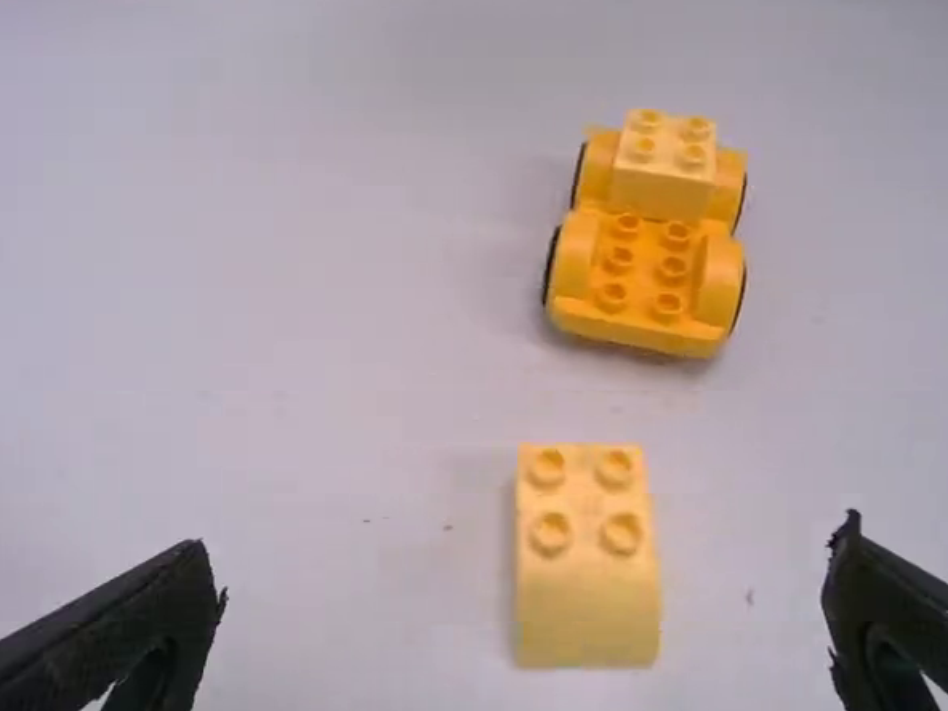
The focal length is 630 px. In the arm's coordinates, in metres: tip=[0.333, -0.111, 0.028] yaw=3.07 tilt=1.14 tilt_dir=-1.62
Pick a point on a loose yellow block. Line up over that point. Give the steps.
Loose yellow block: at (585, 556)
Where the gripper would land: (535, 670)
Error right in the picture ≈ 0.013 m
Error up in the picture ≈ 0.020 m
Picture right, in the arm's axes = (cos(yaw), sin(yaw)) = (cos(3.07), sin(3.07)) = (-0.997, 0.072)
Picture up, in the arm's axes = (-sin(yaw), cos(yaw)) = (-0.072, -0.997)
Move = error right · picture right + error up · picture up = 0.013 · (-0.997, 0.072) + 0.020 · (-0.072, -0.997) = (-0.014, -0.019) m
New position = tip + move = (0.333, -0.111) + (-0.014, -0.019) = (0.319, -0.130) m
Length of the move = √((-0.014)² + (-0.019)²) = 0.024 m
Lined up before the move (within 0.02 m)? 0.024 ≥ 0.02, so no
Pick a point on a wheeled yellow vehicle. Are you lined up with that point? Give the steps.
Wheeled yellow vehicle: at (652, 242)
Where the gripper would land: (535, 670)
Error right in the picture ≈ 0.040 m
Error up in the picture ≈ 0.121 m
Picture right, in the arm's axes = (cos(yaw), sin(yaw)) = (cos(3.07), sin(3.07)) = (-0.997, 0.072)
Picture up, in the arm's axes = (-sin(yaw), cos(yaw)) = (-0.072, -0.997)
Move = error right · picture right + error up · picture up = 0.040 · (-0.997, 0.072) + 0.121 · (-0.072, -0.997) = (-0.049, -0.118) m
New position = tip + move = (0.333, -0.111) + (-0.049, -0.118) = (0.284, -0.229) m
Length of the move = √((-0.049)² + (-0.118)²) = 0.128 m
Lined up (within 0.02 m)? 0.128 ≥ 0.02, so no
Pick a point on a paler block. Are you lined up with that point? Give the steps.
Paler block: at (665, 172)
Where the gripper would land: (535, 670)
Error right in the picture ≈ 0.045 m
Error up in the picture ≈ 0.137 m
Picture right, in the arm's axes = (cos(yaw), sin(yaw)) = (cos(3.07), sin(3.07)) = (-0.997, 0.072)
Picture up, in the arm's axes = (-sin(yaw), cos(yaw)) = (-0.072, -0.997)
Move = error right · picture right + error up · picture up = 0.045 · (-0.997, 0.072) + 0.137 · (-0.072, -0.997) = (-0.055, -0.133) m
New position = tip + move = (0.333, -0.111) + (-0.055, -0.133) = (0.278, -0.244) m
Length of the move = √((-0.055)² + (-0.133)²) = 0.144 m
Lined up (within 0.02 m)? 0.144 ≥ 0.02, so no
